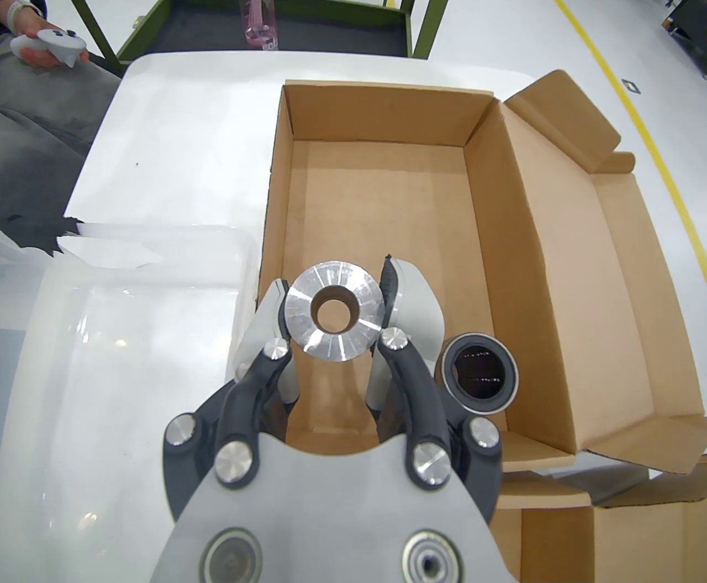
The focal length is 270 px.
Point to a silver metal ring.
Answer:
[332,343]

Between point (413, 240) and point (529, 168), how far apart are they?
0.12 m

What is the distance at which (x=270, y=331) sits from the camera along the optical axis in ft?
0.33

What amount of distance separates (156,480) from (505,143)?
0.43 meters

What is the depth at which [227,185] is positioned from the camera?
0.948ft

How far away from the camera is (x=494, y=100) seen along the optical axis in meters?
0.25

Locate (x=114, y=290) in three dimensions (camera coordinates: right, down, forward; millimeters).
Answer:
(-222, 8, 247)

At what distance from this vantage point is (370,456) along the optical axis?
2.33 inches

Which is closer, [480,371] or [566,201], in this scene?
[480,371]

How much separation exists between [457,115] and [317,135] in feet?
0.50

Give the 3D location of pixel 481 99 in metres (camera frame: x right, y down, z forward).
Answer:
(0.139, -0.184, 0.255)

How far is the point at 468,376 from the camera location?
192 mm

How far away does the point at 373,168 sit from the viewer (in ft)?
0.97

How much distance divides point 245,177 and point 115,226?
6.21 inches

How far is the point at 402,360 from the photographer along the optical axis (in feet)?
0.27

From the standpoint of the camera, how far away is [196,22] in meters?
0.65

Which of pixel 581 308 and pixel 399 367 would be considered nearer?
pixel 399 367

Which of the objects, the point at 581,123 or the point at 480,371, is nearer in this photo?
the point at 480,371
